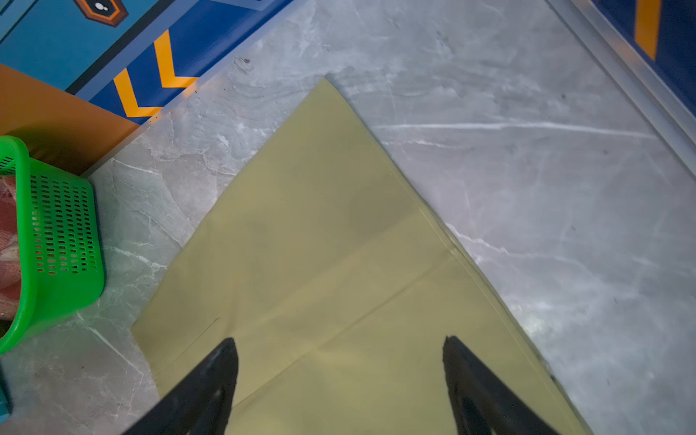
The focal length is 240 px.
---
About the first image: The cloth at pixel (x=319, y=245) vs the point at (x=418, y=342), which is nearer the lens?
point at (x=418, y=342)
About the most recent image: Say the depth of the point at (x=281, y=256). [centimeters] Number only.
28.9
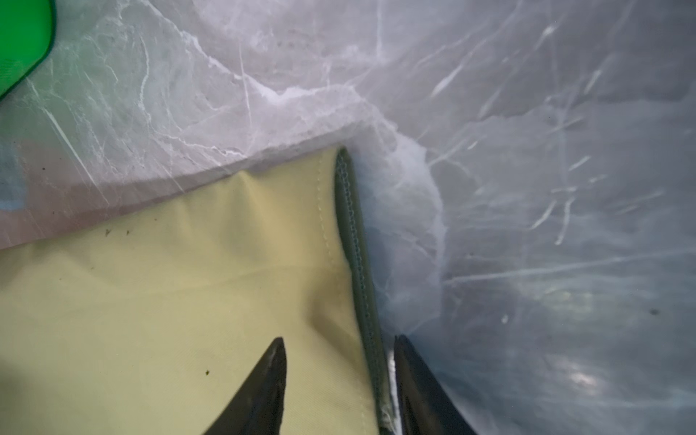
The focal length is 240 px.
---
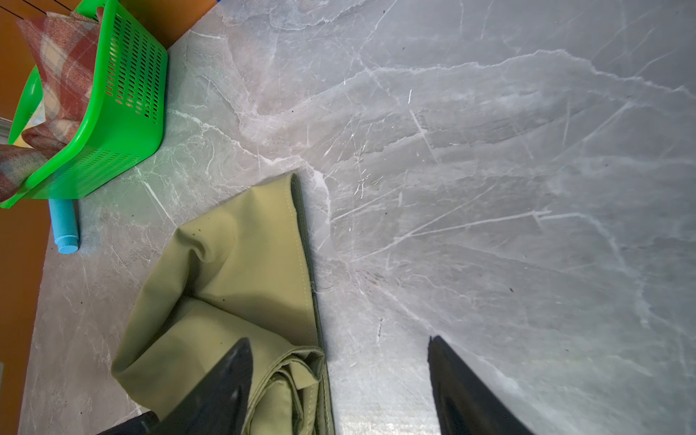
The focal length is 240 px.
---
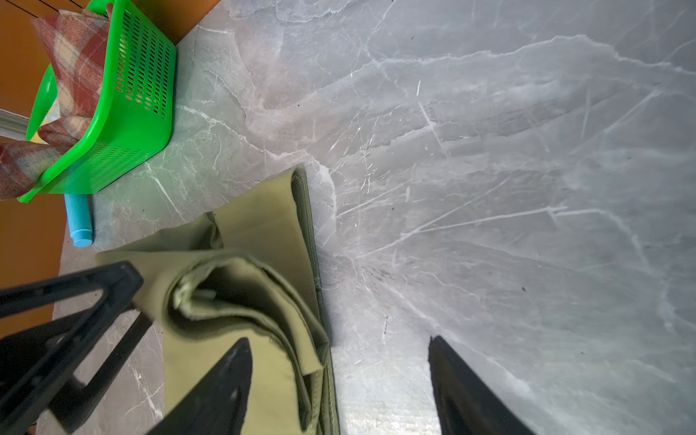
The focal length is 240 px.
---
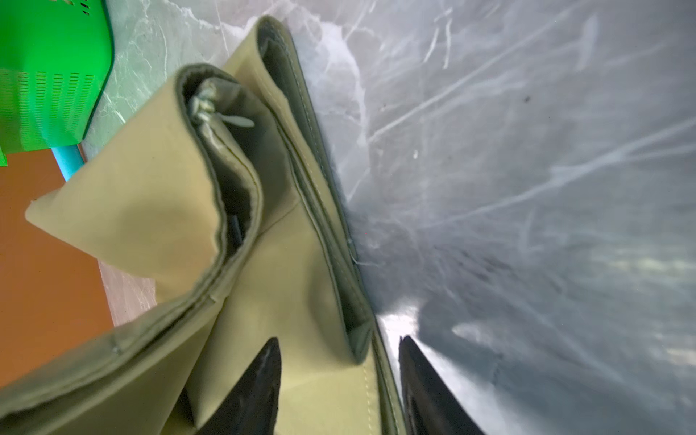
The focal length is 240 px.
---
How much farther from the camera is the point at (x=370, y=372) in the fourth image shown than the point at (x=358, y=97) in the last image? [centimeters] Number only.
8.3
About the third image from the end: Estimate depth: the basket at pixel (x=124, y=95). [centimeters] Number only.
33.3
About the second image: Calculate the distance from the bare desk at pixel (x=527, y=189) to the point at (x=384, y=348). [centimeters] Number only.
7.6
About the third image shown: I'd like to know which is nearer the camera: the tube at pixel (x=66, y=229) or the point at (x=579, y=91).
point at (x=579, y=91)
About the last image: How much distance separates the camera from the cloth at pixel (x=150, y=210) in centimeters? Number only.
11.3
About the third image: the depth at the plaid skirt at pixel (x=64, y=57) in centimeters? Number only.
38.4
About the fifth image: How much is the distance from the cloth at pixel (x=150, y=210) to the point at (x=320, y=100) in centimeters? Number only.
9.2
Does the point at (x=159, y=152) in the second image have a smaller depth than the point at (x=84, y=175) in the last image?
No.
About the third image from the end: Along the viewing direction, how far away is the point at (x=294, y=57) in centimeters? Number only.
28.2
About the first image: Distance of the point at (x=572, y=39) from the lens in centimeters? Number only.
22.5
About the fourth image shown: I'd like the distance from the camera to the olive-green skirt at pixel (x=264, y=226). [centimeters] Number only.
24.2
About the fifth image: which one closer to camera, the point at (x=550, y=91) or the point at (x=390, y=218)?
point at (x=550, y=91)
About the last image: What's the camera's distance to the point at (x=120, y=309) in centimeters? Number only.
48.1
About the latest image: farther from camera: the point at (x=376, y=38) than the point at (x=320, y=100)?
No.
